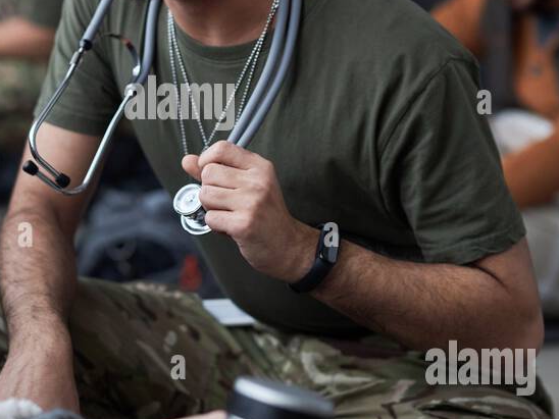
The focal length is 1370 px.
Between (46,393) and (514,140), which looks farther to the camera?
(514,140)

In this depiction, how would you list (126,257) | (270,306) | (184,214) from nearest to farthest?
(184,214), (270,306), (126,257)

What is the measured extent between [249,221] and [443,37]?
1.26 feet

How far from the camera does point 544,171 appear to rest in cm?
311

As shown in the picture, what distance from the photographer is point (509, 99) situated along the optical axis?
11.4 ft

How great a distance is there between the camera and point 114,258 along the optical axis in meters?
3.07

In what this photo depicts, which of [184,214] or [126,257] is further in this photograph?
[126,257]

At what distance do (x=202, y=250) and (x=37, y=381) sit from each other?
37 centimetres

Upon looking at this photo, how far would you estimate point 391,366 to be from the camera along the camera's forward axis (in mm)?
1812

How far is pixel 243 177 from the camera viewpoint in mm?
1423

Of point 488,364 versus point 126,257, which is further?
point 126,257

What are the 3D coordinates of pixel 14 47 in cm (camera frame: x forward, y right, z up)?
(364, -71, 44)

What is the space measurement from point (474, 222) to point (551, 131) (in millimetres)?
1694

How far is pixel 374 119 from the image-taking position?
5.30 feet

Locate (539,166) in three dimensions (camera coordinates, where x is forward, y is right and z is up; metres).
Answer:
(3.11, 0.58, 0.10)

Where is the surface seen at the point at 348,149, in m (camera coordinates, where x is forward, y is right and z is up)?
(1.64, 0.08, 0.07)

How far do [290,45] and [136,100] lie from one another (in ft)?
0.77

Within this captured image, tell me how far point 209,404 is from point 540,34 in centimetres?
183

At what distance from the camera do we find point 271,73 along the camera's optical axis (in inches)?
64.3

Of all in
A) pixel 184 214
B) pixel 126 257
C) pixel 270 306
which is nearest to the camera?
pixel 184 214

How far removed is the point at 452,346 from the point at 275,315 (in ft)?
0.95

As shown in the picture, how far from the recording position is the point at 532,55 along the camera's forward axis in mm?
3409

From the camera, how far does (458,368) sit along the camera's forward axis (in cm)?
174
